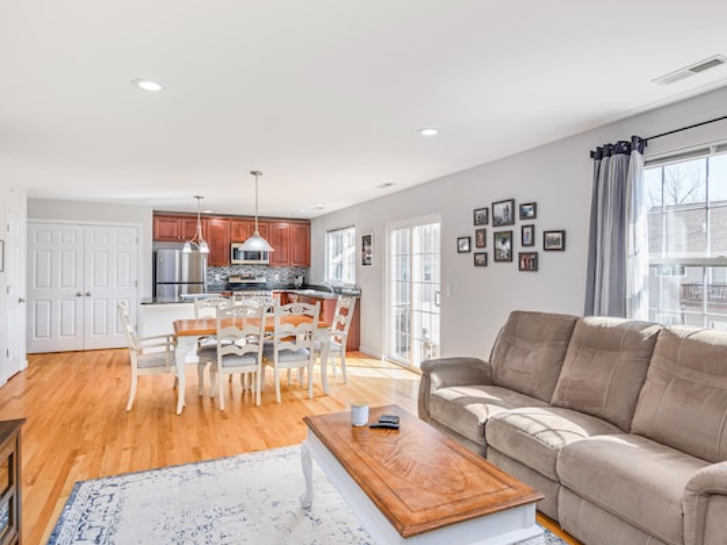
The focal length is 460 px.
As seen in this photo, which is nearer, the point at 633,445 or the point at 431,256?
the point at 633,445

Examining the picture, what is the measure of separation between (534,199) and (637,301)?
1308 mm

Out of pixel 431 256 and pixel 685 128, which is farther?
pixel 431 256

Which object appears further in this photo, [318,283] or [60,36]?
[318,283]

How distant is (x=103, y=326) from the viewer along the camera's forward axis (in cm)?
747

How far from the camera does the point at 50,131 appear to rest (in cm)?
361

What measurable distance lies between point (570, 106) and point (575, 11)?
1.21 metres

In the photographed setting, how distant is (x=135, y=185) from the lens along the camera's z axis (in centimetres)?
589

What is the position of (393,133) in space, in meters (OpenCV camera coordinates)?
(0.24, -1.09, 3.59)

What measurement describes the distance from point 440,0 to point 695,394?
215 cm

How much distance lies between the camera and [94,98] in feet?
9.52

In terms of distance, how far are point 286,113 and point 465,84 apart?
4.04 ft

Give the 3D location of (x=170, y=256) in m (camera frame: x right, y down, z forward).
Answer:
(-3.26, -0.28, 7.93)

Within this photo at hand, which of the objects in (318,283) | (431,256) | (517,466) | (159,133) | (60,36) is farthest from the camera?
(318,283)

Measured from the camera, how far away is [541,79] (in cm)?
254

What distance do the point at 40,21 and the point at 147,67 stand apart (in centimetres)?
51

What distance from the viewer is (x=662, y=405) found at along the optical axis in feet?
7.55

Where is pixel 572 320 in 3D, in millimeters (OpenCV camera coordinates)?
(1446, 328, 3126)

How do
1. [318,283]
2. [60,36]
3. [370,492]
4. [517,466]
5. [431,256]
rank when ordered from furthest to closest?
[318,283], [431,256], [517,466], [60,36], [370,492]

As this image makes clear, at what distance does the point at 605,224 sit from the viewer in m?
3.17

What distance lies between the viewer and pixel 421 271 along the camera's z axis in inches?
233

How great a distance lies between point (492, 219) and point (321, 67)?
8.54ft

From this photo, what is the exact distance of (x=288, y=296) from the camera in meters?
8.83
